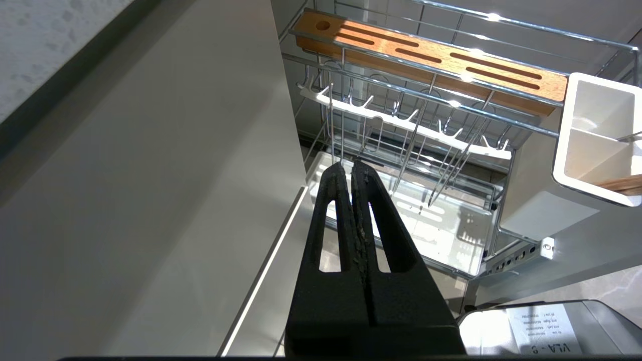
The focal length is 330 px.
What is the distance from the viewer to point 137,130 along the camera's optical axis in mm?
172

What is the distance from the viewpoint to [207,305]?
326mm

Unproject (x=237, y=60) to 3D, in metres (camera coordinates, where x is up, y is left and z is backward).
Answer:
(0.091, 0.059, -0.237)

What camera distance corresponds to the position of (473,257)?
27.28 inches

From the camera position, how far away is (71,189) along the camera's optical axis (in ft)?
0.488

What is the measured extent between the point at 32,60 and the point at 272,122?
232 millimetres

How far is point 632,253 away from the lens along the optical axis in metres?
0.338

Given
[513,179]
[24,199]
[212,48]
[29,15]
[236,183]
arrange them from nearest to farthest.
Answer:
[29,15]
[24,199]
[212,48]
[236,183]
[513,179]

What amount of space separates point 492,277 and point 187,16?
2.236 feet

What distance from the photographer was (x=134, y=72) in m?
0.158

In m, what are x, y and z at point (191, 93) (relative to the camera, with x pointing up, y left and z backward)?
(0.057, 0.079, -0.202)

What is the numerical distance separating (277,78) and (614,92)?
39.4 centimetres

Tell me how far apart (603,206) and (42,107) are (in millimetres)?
467

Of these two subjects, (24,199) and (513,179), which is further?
(513,179)

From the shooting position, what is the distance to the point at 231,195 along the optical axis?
0.297m

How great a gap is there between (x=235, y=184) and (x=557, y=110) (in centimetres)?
39.7

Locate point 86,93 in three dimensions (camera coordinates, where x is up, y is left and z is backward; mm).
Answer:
(40, 101, -140)

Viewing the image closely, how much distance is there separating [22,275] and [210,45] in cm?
15.4

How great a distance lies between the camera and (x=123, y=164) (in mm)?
171

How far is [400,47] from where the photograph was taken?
1.424 feet

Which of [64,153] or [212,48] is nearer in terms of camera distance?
[64,153]

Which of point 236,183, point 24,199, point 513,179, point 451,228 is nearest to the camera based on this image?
point 24,199

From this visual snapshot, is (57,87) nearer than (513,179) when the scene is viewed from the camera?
Yes
